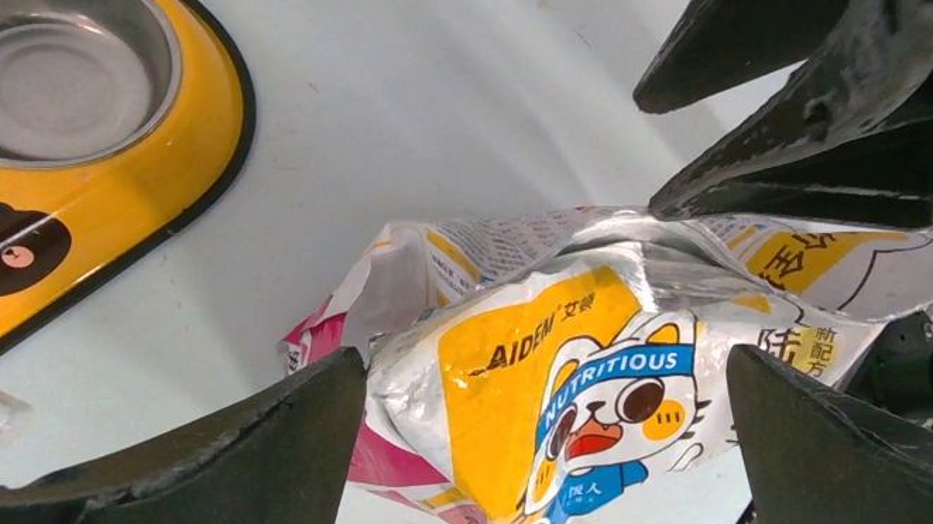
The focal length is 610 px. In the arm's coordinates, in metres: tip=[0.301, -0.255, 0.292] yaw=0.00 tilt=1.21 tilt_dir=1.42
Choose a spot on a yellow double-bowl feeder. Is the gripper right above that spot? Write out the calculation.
Yellow double-bowl feeder: at (106, 92)
Going straight down, the gripper lands at: (495, 379)
Offset right in the image ≈ -0.192 m
Offset up in the image ≈ 0.202 m
Image right, in the arm's axes = (cos(yaw), sin(yaw)) = (cos(0.00), sin(0.00)) = (1.000, 0.000)
Image up, in the arm's axes = (-sin(yaw), cos(yaw)) = (0.000, 1.000)
Move = offset right · image right + offset up · image up = -0.192 · (1.000, 0.000) + 0.202 · (0.000, 1.000) = (-0.192, 0.202) m
Goal = tip + move = (0.301, -0.255) + (-0.192, 0.202) = (0.109, -0.053) m
Distance to move = √((-0.192)² + 0.202²) = 0.279 m
Lined up (within 0.02 m)? 0.279 ≥ 0.02, so no
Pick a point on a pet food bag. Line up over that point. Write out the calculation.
Pet food bag: at (546, 328)
Going straight down, the gripper lands at: (495, 379)
Offset right in the image ≈ 0.016 m
Offset up in the image ≈ 0.017 m
Image right, in the arm's axes = (cos(yaw), sin(yaw)) = (cos(0.00), sin(0.00)) = (1.000, 0.000)
Image up, in the arm's axes = (-sin(yaw), cos(yaw)) = (0.000, 1.000)
Move = offset right · image right + offset up · image up = 0.016 · (1.000, 0.000) + 0.017 · (0.000, 1.000) = (0.016, 0.017) m
Goal = tip + move = (0.301, -0.255) + (0.016, 0.017) = (0.317, -0.238) m
Distance to move = √(0.016² + 0.017²) = 0.023 m
Lined up before moving (within 0.02 m)? 0.023 ≥ 0.02, so no
